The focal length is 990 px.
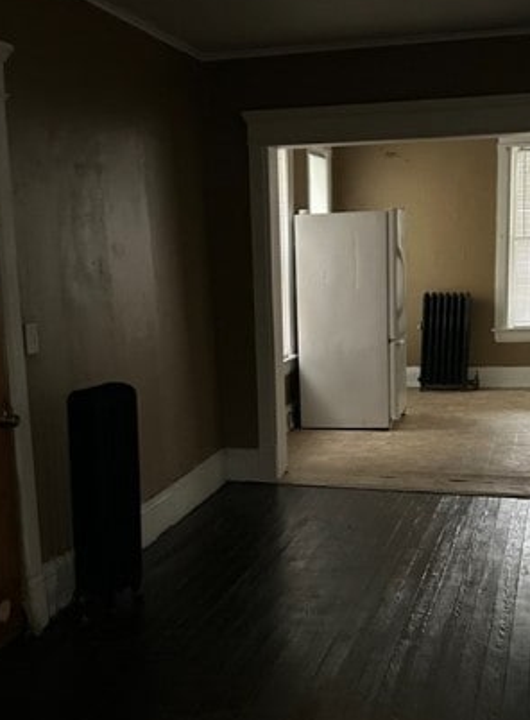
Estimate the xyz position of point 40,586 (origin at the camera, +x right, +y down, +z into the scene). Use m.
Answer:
(-0.92, 0.92, 3.96)

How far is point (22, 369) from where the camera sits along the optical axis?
384cm

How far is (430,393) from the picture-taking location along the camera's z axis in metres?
9.70

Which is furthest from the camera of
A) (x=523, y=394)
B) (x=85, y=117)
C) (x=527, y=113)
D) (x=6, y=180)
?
(x=523, y=394)

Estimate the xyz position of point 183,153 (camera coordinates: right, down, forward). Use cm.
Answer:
(-46, -116, 575)

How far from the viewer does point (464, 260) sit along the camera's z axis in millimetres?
9763

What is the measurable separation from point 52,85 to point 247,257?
2.12 metres

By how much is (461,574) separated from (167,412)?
185cm

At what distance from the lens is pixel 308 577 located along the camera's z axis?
14.7 ft

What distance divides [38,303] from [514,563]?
8.12ft

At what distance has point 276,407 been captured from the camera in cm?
627

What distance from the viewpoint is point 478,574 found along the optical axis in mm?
4486

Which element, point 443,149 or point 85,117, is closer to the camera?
point 85,117

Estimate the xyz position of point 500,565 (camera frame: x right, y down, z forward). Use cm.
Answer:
(111, 96, 460)

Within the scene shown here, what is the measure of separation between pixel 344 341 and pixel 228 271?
200 cm

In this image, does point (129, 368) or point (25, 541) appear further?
point (129, 368)

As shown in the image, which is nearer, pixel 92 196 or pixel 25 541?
pixel 25 541

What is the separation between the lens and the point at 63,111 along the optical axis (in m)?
4.30

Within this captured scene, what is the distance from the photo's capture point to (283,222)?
8.05m

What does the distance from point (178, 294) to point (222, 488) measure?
1325 mm

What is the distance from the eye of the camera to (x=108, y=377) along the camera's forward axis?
15.3 feet

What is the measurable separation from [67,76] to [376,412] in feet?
14.2

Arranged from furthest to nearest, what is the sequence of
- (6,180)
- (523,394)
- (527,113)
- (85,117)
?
1. (523,394)
2. (527,113)
3. (85,117)
4. (6,180)
